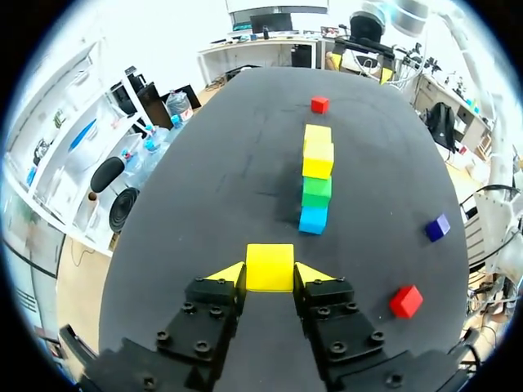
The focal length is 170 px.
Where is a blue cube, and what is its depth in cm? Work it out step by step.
Position in the image: (313, 220)
Opposite edges: (301, 217), (326, 221)
Size in pixels = sqrt((326 - 301)^2 + (221 - 217)^2) = 25 px
True size: about 3.0 cm
Depth = focal length * true size / size in pixels = 170 * 3.0 / 25 = 20.4 cm
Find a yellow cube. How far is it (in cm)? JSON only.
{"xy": [270, 261], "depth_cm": 10.7}
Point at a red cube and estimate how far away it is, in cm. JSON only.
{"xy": [319, 102], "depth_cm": 33.1}
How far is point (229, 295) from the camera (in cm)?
6.8
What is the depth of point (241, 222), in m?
0.235
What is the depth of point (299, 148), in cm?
29.8
